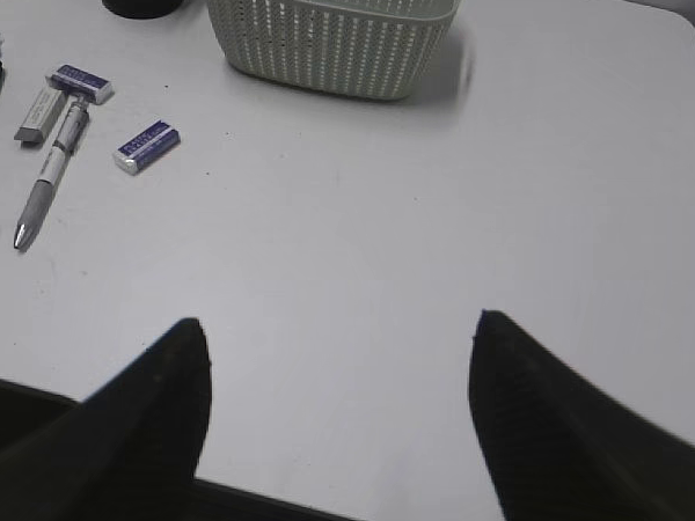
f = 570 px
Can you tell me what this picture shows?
It shows a white tabletop with a grey woven-look basket, a pen, a few small blocks that look like erasers and part of a dark object at the top, with two dark gripper fingers in the foreground.

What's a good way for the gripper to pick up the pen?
Close the jaws gently across the middle of its barrel, then lift it straight up.

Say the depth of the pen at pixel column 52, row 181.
approximately 40.7 cm

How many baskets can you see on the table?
There is one basket, partly cut off by the top of the picture.

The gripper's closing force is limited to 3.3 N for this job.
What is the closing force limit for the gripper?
The closing force limit is 3.3 N.

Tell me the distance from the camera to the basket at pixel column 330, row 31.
approximately 42.9 cm

